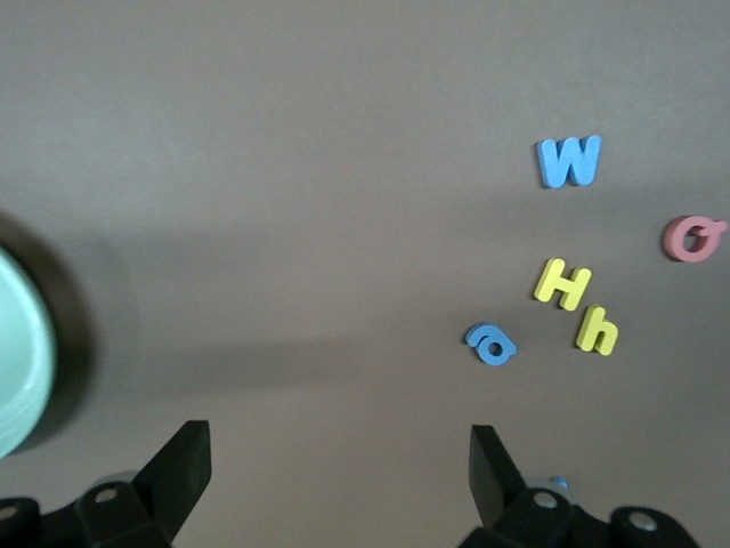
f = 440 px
[request] Imagine wiping the image blank with a sideways stroke beginning at the left border. Does the green plate at x=26, y=328 vanish ahead of the centre point?
[reply] Yes
[request] To reach the green plate at x=26, y=328 from the image centre, should the gripper move away from or towards the image's left edge?
[reply] Towards
